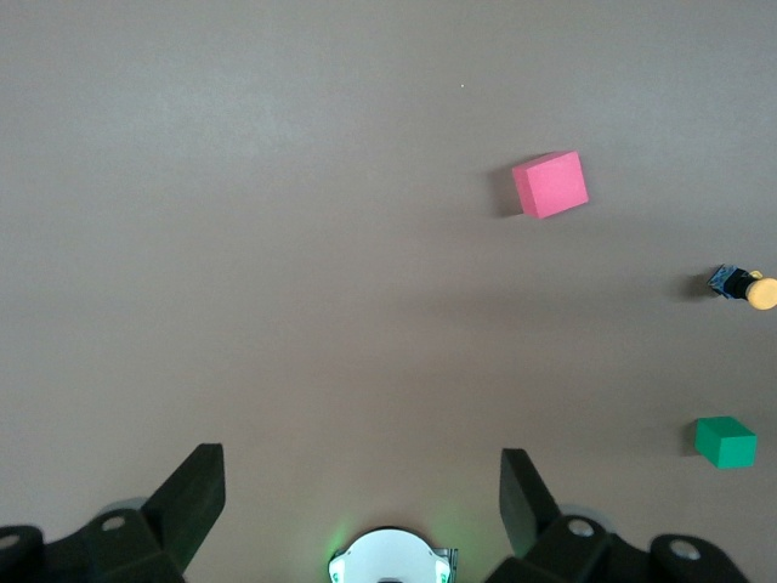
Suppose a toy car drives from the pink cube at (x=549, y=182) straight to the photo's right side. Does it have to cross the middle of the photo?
no
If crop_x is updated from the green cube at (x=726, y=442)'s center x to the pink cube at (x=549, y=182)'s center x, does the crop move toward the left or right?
left
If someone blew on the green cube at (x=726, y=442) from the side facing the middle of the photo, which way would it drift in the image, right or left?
right
